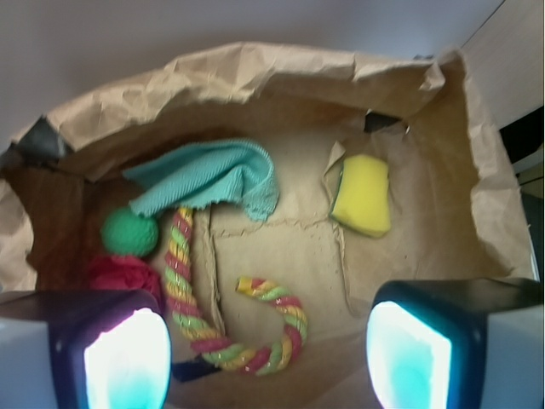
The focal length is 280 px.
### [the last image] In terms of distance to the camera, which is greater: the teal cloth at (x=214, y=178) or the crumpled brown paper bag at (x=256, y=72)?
teal cloth

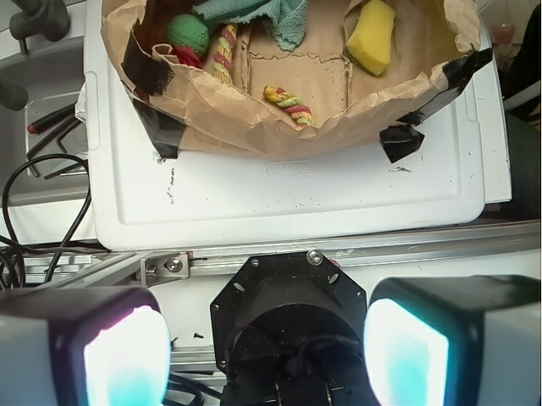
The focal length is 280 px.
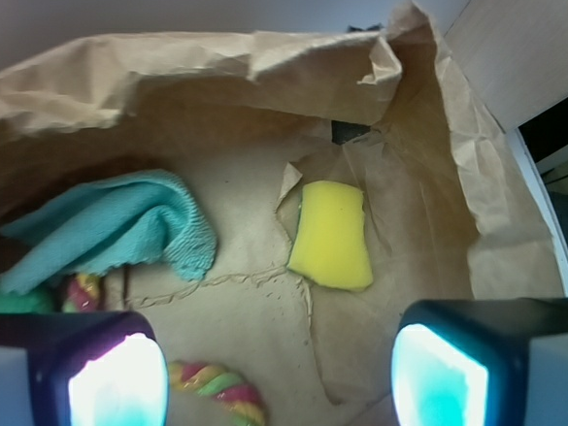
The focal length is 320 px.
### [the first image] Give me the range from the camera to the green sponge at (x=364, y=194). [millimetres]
211

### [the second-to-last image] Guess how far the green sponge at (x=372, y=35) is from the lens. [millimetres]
259

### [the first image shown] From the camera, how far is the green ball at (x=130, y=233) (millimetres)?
200

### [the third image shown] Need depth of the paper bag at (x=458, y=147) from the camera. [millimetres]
82

